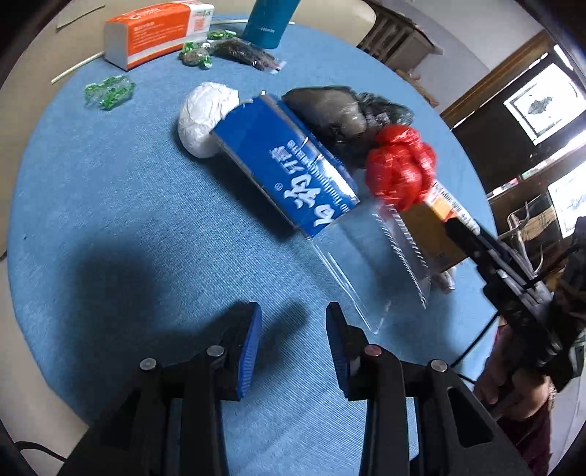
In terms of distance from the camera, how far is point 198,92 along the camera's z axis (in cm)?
11.3

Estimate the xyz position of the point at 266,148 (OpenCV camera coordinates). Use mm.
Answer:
(-14, -57, 114)

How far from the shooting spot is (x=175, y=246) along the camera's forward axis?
122mm

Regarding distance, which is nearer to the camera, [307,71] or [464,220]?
[464,220]

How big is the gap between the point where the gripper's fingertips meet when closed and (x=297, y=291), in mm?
16

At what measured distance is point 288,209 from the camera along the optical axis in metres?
0.121

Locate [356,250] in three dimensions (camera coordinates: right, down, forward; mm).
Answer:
(51, -1, 173)

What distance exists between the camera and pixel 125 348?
0.092 m

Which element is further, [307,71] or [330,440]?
[307,71]

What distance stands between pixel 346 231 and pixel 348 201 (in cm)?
5.4

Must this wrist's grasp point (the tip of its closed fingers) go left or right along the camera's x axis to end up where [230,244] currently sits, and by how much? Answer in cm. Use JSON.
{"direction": "left", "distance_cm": 3.8}

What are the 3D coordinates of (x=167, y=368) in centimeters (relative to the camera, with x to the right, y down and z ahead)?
(-4.8, 4.5, 6.8)

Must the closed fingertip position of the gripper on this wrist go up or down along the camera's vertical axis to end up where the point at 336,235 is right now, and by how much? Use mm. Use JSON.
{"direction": "up", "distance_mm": 47}

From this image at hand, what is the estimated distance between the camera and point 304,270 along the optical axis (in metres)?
0.150

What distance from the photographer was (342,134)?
0.431 ft

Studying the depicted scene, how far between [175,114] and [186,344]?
17.9 centimetres

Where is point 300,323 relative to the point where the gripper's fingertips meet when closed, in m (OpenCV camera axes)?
(0.005, 0.011, 0.007)

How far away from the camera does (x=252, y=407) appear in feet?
0.359

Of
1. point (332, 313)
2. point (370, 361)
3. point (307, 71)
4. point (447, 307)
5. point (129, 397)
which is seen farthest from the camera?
point (307, 71)

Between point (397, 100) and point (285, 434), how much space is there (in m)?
0.537

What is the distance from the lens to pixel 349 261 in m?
0.167

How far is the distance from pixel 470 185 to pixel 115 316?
1.954ft

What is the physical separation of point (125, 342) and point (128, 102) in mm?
204

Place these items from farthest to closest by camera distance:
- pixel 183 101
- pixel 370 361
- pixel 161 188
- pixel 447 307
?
1. pixel 447 307
2. pixel 183 101
3. pixel 161 188
4. pixel 370 361

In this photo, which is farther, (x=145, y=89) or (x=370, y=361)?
(x=145, y=89)

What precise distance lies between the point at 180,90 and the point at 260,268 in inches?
7.50

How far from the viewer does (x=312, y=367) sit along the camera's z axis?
0.131 m
